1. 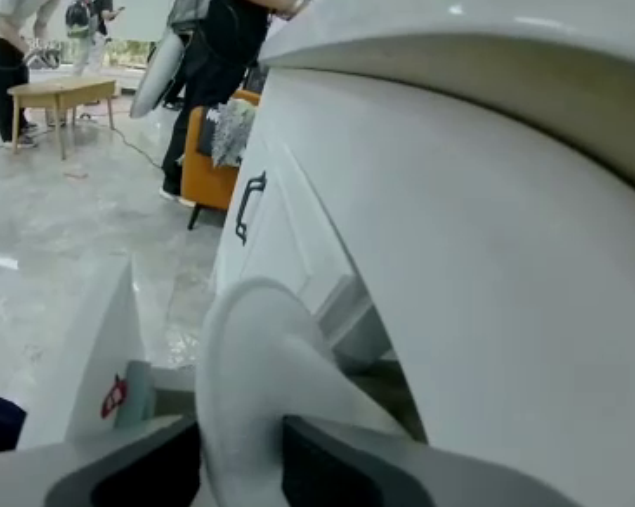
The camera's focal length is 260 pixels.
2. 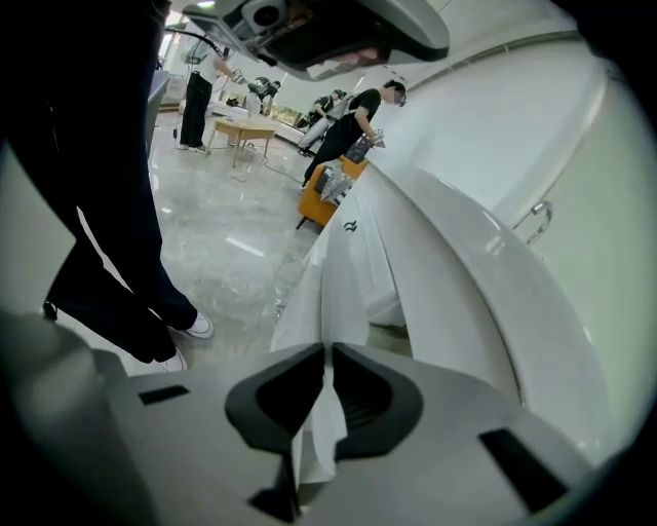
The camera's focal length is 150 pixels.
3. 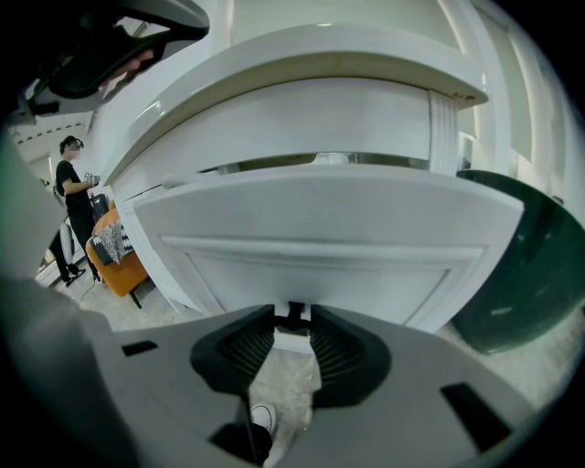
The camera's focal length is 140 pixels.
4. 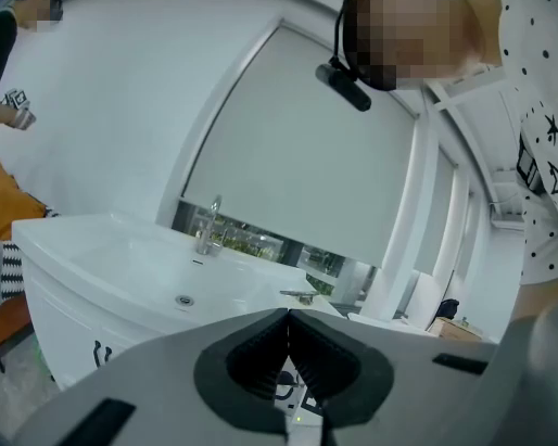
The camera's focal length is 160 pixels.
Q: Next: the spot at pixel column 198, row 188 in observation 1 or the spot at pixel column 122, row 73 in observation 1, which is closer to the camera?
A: the spot at pixel column 198, row 188 in observation 1
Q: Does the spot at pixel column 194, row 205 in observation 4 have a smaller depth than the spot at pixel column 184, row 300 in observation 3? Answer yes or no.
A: no
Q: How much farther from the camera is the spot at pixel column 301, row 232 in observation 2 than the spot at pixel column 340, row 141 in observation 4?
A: 0.264 m
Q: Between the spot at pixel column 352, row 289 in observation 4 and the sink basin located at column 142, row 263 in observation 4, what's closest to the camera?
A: the sink basin located at column 142, row 263 in observation 4
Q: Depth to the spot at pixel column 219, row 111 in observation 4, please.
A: approx. 0.811 m
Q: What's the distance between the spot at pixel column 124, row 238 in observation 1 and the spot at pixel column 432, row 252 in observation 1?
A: approx. 1.150 m
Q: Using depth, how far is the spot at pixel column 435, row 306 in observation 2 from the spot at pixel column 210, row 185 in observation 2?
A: approx. 1.640 m
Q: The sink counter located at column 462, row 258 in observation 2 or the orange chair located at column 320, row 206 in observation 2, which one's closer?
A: the sink counter
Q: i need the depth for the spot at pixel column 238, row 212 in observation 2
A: approx. 1.031 m
